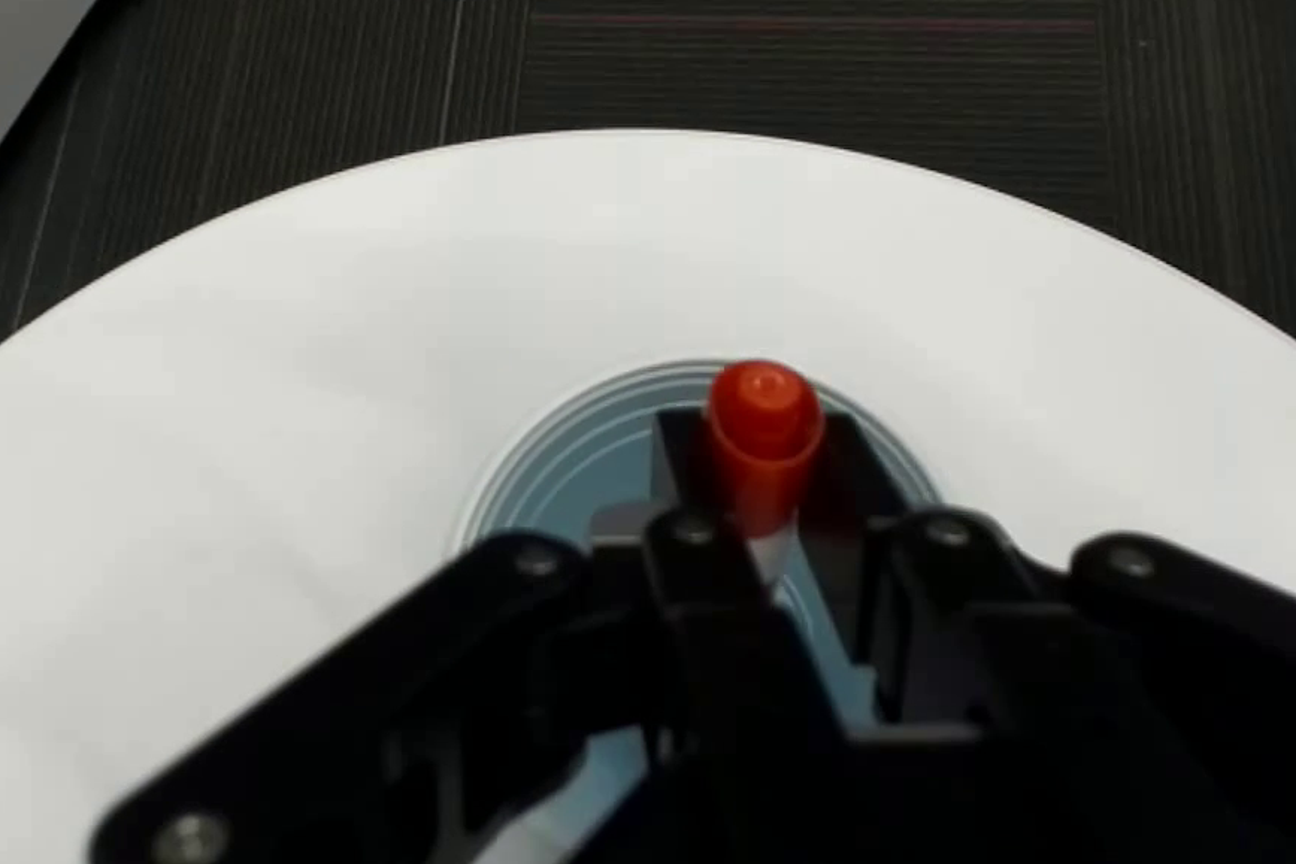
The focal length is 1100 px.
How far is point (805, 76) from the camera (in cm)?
115.4
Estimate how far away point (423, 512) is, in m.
0.325
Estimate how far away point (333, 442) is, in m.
0.334
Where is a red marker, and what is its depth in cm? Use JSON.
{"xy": [763, 457], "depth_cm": 15.2}
